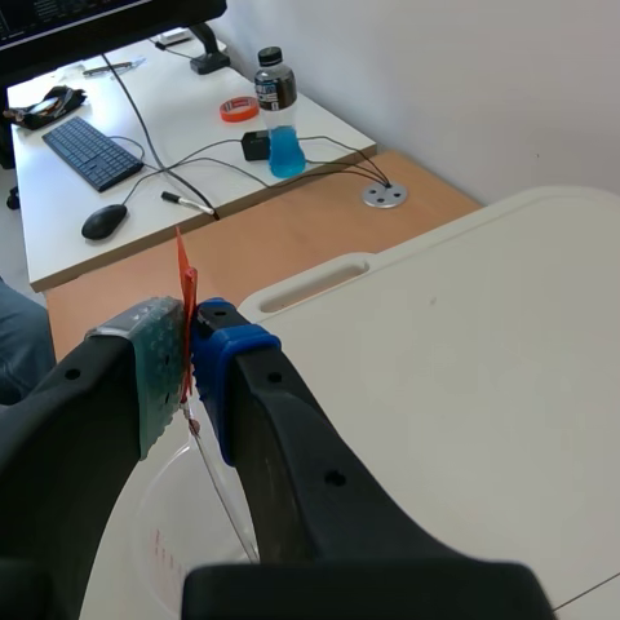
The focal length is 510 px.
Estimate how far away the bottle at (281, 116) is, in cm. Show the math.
True size ~ 22.5 cm
Edge pixels: (269, 48), (292, 175)
Size in the image = sqrt((292 - 269)**2 + (175 - 48)**2) = 129 px
Distance = focal length * true size / size in the image = 510 * 22.5 / 129 = 89.0 cm
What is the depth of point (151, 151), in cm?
113.3
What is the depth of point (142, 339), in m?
0.11
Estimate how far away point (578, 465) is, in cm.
28.5
